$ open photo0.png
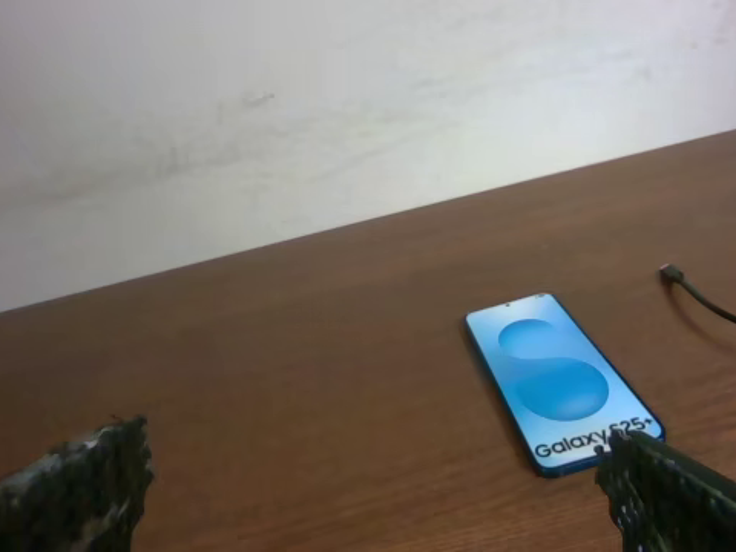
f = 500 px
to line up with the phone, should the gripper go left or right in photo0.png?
right
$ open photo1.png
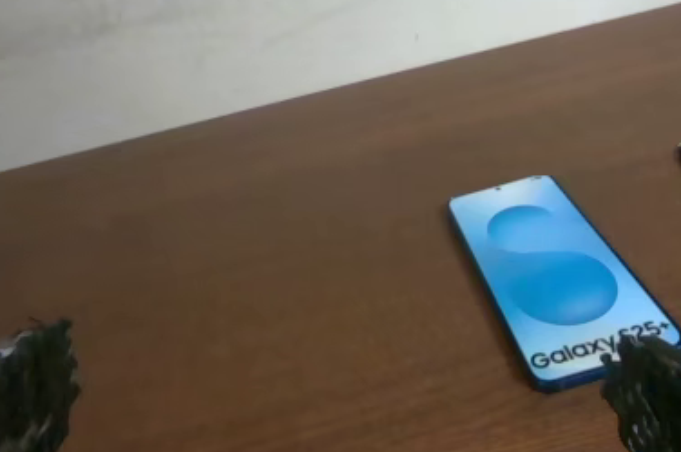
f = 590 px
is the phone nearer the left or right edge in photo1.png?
right
